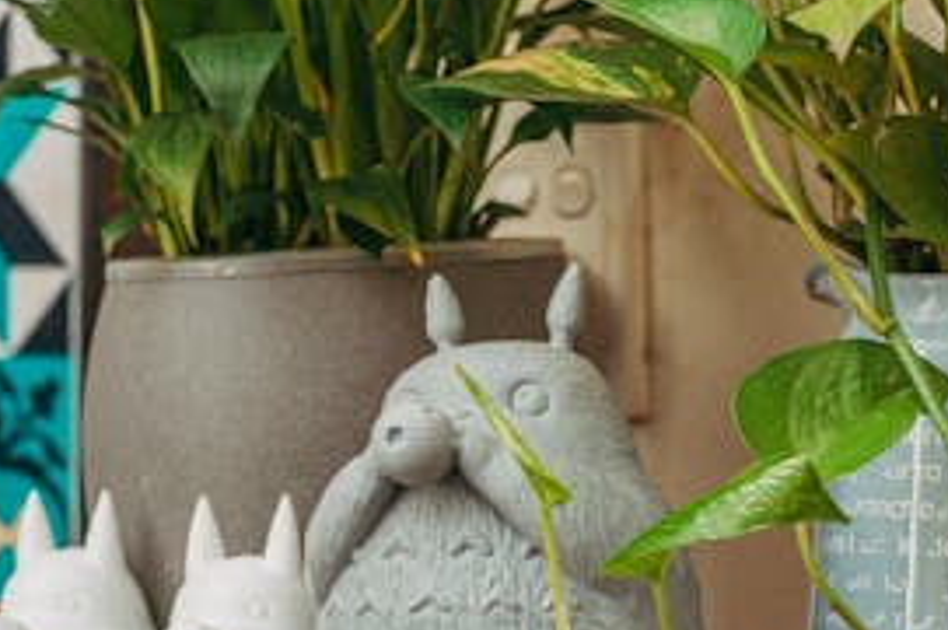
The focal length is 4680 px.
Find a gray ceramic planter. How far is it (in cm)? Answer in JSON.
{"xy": [264, 379], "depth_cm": 148.9}
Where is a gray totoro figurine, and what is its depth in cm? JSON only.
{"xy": [484, 603], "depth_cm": 137.3}
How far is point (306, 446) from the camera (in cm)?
149.0
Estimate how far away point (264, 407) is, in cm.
149.0
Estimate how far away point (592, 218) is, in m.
1.670
